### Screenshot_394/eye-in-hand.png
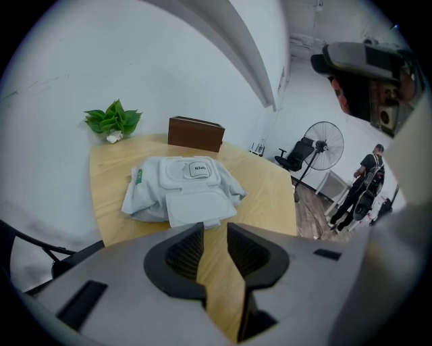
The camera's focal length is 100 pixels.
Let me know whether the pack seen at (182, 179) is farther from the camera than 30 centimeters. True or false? false
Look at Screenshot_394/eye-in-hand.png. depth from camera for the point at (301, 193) About 193.9 centimeters from the camera.
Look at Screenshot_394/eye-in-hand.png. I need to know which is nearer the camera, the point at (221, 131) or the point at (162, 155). Pretty sure it's the point at (162, 155).
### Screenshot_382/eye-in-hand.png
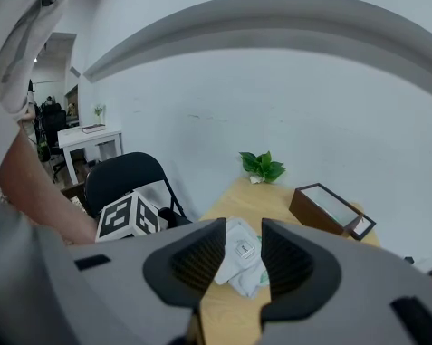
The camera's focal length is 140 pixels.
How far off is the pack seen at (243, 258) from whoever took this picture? 27.9 centimeters from the camera.
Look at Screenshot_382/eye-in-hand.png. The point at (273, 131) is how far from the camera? The depth is 53.7 centimeters.
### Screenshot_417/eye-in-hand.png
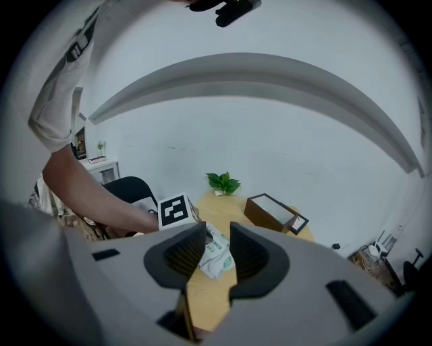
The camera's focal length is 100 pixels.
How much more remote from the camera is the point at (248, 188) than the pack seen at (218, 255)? 37.5 centimeters, approximately.
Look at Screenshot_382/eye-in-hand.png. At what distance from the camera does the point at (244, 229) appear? Its depth is about 34.1 centimeters.
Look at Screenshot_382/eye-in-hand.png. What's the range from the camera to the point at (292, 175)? The point at (292, 175) sits about 56.1 centimeters away.
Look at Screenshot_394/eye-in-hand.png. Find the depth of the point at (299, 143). 201.9 centimeters from the camera.
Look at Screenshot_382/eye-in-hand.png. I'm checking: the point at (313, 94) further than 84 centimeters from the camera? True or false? false
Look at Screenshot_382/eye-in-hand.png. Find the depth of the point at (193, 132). About 78.1 centimeters from the camera.
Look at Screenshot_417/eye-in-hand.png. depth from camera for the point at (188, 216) Estimated at 16.5 centimeters.
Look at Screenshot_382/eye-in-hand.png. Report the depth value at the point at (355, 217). 27.4 centimeters, roughly.
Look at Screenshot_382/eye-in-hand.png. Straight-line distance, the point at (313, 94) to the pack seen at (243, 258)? About 59.5 centimeters apart.
